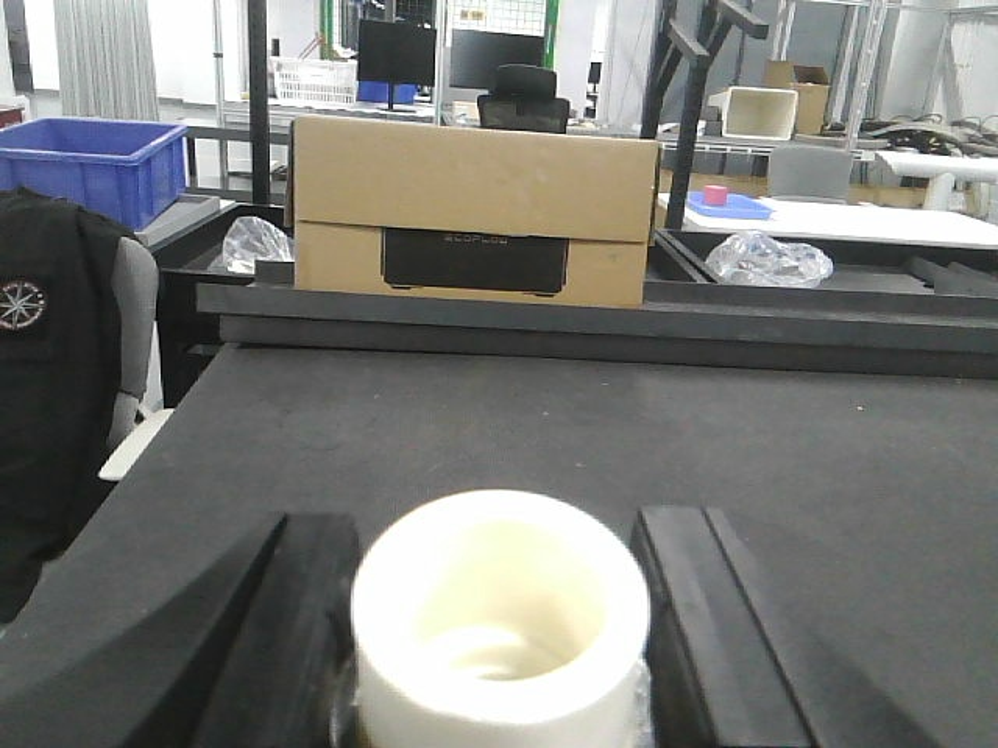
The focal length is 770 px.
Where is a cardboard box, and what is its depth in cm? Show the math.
Position in the image: (471, 212)
Endpoints: (288, 201), (652, 226)
Span in the image = √((652 − 288)² + (226 − 201)²) = 365 px
True span ≈ 45.4 cm
Distance from the camera = focal length × true span ÷ span in the image = 770 × 45.4 ÷ 365 = 95.8 cm
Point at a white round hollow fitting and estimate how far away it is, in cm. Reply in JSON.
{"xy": [499, 616], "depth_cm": 10.1}
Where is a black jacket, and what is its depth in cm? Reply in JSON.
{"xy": [55, 388], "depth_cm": 103.1}
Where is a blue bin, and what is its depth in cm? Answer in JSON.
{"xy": [95, 165], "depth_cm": 138.0}
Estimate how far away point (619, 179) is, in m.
0.959
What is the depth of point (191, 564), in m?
0.581
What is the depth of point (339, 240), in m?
0.952
